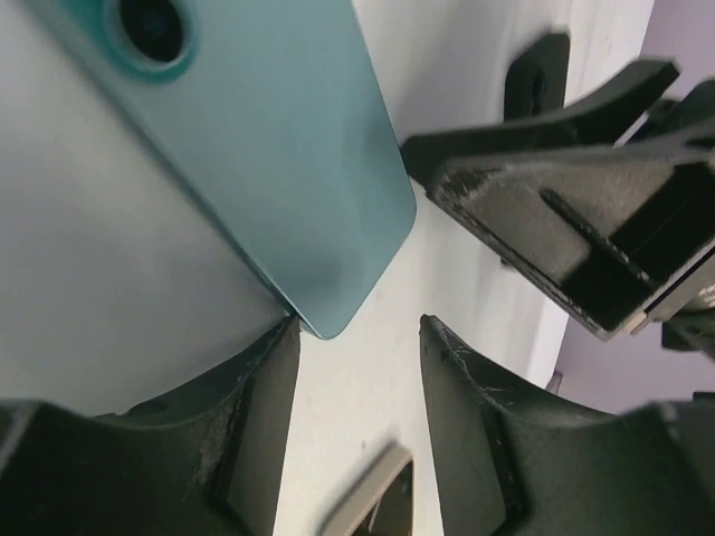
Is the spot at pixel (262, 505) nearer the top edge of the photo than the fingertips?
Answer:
No.
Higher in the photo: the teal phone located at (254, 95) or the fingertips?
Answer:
In the photo, the teal phone located at (254, 95) appears higher than the fingertips.
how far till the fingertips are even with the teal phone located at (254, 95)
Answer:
Around 2.6 cm forward.
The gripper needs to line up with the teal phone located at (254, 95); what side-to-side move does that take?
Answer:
It's 2.6 cm to the left.
